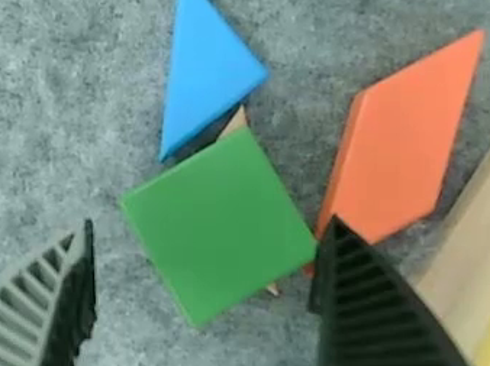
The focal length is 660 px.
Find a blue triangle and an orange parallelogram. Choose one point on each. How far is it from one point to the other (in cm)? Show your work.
Blue triangle: pixel (203, 67), depth ≈ 14.6 cm
Orange parallelogram: pixel (405, 135), depth ≈ 14.8 cm
Offset across the image ≈ 4.8 cm
Depth offset = 14.8 - 14.6 = 0.2 cm
Distance = √(offset across the image² + depth offset²) = √(4.8² + 0.2²) = 4.8 cm
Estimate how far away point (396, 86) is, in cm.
14.8
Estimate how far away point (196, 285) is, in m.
0.139
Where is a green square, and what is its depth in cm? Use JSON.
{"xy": [219, 224], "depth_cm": 13.9}
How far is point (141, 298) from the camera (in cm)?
15.3
